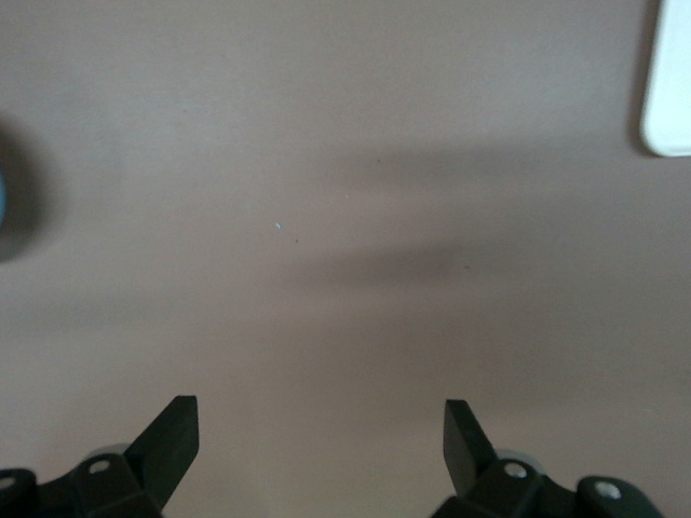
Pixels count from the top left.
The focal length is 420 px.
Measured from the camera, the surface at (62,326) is 39.7 centimeters away.
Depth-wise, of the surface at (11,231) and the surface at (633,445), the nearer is the surface at (11,231).
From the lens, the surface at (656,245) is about 43.6 centimeters away.
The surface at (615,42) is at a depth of 37.5 centimeters.
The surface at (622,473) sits 51.9 centimeters from the camera.
